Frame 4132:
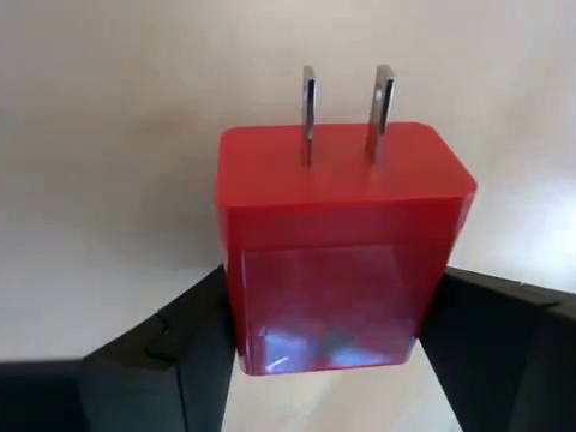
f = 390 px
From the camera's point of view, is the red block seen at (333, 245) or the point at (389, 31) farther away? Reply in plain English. The point at (389, 31), I'd say.
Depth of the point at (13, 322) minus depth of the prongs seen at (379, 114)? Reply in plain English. Something like 3.2 centimeters.
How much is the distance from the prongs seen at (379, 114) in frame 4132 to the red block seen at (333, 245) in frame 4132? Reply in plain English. About 2.6 centimeters apart.
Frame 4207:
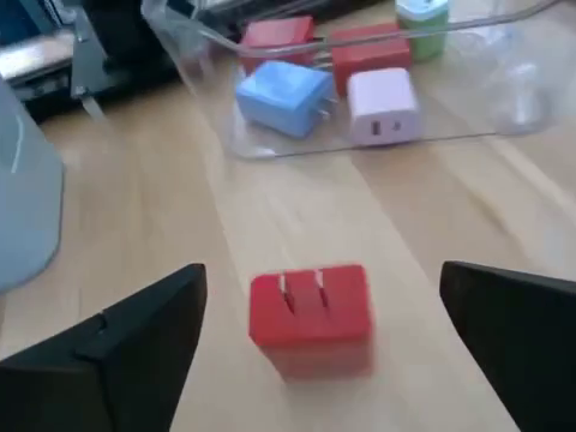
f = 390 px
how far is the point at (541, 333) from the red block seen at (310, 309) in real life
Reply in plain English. The distance is about 8.4 centimeters.
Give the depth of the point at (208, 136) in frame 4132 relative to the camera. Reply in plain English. Looks like 9.6 centimeters.
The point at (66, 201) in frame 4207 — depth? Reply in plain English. I'd say 29.2 centimeters.
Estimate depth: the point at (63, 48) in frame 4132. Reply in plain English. Looks like 7.9 centimeters.
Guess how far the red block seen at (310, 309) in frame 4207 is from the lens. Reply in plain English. That's 14.4 centimeters.
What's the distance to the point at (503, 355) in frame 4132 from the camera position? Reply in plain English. It's about 6.4 centimeters away.
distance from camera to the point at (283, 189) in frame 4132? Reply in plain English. Its depth is about 6.9 centimeters.
